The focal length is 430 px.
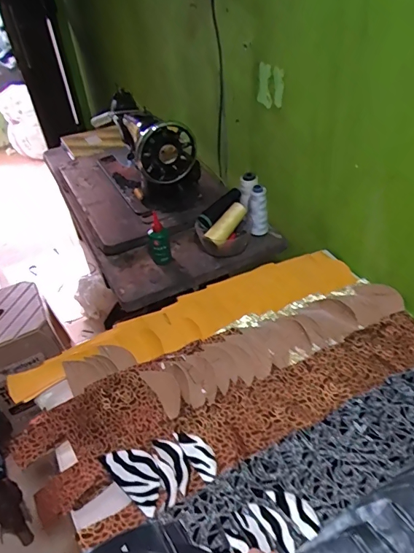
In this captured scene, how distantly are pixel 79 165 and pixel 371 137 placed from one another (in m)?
0.92

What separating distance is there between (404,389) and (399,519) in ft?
0.61

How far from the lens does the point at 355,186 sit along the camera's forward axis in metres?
0.78

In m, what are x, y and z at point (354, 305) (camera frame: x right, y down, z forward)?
(0.265, 0.052, 0.770)

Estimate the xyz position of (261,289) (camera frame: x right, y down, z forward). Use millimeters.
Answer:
(103, 24, 813)

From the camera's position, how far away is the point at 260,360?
27.15 inches

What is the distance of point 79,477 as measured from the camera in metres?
0.57

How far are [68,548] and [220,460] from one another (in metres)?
0.90

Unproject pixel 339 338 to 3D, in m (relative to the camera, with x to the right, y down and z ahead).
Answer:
(0.221, 0.104, 0.716)

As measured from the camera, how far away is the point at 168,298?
890 mm

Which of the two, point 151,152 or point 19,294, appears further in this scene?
point 19,294

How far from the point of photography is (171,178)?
1.00m

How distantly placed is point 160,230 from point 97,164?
0.58 metres

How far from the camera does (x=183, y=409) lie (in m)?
0.64

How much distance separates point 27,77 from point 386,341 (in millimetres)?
2322

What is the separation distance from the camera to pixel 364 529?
18.80 inches

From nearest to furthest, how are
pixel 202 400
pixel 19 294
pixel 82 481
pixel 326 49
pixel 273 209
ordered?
pixel 82 481 < pixel 202 400 < pixel 326 49 < pixel 273 209 < pixel 19 294

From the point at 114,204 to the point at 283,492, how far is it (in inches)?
30.99

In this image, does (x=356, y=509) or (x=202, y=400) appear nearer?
(x=356, y=509)

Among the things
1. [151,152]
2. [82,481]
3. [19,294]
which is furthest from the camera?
[19,294]

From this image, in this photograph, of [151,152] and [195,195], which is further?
[195,195]

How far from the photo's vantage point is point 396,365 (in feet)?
2.21

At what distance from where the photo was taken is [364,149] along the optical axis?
0.73 m
